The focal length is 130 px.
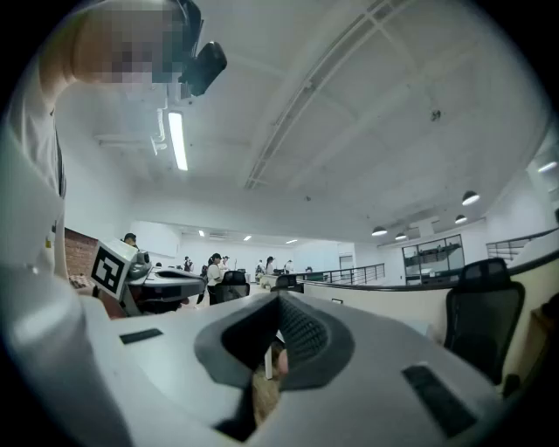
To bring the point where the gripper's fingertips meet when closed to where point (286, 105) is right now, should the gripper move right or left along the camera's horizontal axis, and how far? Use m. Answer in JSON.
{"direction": "right", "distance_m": 0.098}

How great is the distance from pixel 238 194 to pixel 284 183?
1353 millimetres

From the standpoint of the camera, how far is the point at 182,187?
116.53 inches

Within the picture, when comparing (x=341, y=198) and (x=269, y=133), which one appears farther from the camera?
(x=341, y=198)

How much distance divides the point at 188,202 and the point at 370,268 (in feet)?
25.627

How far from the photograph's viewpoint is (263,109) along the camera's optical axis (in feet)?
5.417

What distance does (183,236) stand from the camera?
567.3 centimetres

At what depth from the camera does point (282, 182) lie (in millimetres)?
3760

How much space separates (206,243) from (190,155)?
4.659 m

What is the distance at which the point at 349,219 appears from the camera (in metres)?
5.028

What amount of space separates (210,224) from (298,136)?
2.823 m

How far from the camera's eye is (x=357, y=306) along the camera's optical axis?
3.653ft

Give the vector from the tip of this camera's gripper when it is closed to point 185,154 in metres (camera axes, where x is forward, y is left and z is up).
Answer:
(1.581, 1.507, 1.179)

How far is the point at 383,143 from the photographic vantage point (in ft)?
7.120

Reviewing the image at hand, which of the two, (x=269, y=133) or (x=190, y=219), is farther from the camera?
(x=190, y=219)

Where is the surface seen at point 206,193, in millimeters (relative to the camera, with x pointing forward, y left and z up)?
(3193, 1970, 832)

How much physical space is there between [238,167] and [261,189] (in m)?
1.082

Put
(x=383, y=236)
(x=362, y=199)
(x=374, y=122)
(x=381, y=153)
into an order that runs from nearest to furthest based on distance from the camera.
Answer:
(x=374, y=122) < (x=381, y=153) < (x=362, y=199) < (x=383, y=236)

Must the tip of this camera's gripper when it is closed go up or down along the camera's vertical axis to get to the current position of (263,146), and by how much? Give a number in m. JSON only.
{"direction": "up", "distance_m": 1.526}

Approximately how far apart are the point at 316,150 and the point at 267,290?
3.221 meters

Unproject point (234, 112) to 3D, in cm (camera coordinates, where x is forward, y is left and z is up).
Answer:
(164.0, 72.4, 177.1)

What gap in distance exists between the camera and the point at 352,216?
5128 millimetres

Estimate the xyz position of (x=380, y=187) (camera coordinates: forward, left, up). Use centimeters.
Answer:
(352.6, -317.0, 118.9)

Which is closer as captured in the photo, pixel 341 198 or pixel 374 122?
pixel 374 122

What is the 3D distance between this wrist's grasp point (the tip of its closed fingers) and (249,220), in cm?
349.9

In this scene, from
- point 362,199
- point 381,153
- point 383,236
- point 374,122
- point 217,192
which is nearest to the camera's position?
point 374,122

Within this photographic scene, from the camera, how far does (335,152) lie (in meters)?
2.615
